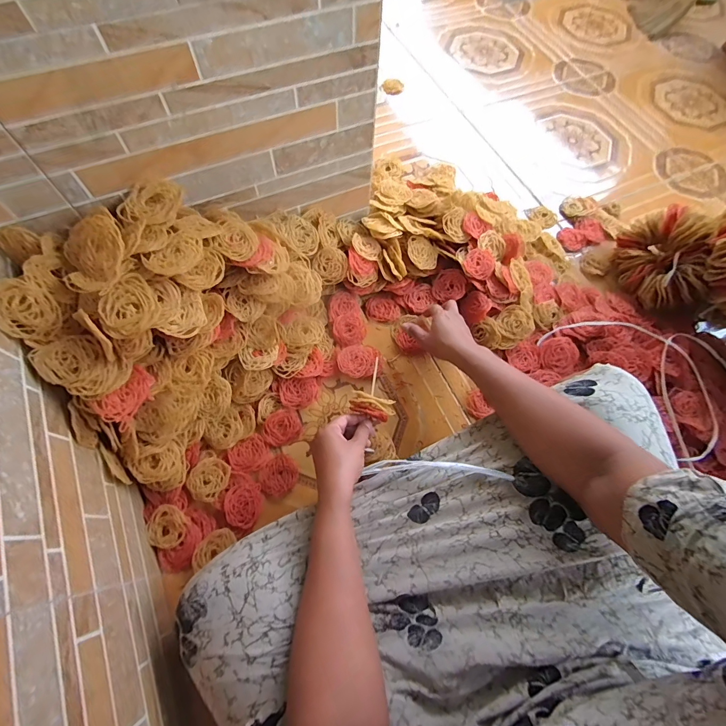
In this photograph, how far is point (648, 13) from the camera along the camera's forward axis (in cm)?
117.1

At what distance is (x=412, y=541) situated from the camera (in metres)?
0.427

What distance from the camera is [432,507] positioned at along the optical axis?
44.4 centimetres

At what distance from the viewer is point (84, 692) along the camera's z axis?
0.312m

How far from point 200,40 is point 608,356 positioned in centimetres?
69.3

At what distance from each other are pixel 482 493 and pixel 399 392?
0.736 feet

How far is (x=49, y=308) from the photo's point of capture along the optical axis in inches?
15.92

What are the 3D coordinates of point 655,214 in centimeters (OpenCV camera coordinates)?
(53.5, -27.1, 67.9)

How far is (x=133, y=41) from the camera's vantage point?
0.343 metres

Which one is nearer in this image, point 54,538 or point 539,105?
point 54,538

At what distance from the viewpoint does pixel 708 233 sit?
618mm

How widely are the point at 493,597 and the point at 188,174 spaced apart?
24.06 inches

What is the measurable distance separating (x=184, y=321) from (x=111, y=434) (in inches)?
7.34

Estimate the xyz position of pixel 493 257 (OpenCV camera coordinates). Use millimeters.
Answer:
(232, -187, 660)

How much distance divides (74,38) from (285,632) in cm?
58.1

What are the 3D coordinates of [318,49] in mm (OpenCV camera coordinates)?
(-50, -352, 417)

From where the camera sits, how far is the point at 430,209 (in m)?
0.724

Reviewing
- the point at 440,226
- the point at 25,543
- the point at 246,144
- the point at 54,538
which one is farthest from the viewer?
the point at 440,226

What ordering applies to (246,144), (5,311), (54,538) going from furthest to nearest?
(246,144) → (5,311) → (54,538)

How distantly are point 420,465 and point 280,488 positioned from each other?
224 millimetres

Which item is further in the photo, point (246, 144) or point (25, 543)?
point (246, 144)

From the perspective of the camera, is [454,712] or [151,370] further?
[151,370]

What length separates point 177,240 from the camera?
0.422 meters
